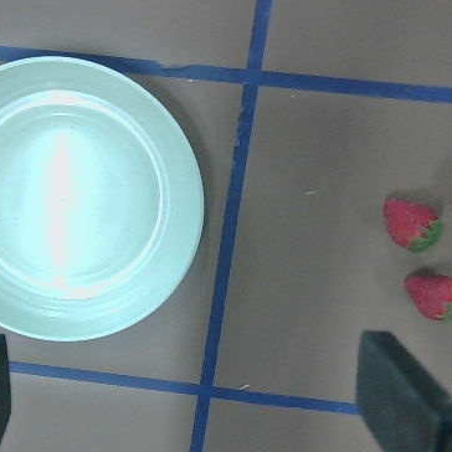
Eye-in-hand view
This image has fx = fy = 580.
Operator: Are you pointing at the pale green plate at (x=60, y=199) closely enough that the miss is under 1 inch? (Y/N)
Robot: N
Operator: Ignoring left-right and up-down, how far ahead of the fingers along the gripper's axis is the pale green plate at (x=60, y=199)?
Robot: 25.2 centimeters from the fingertips.
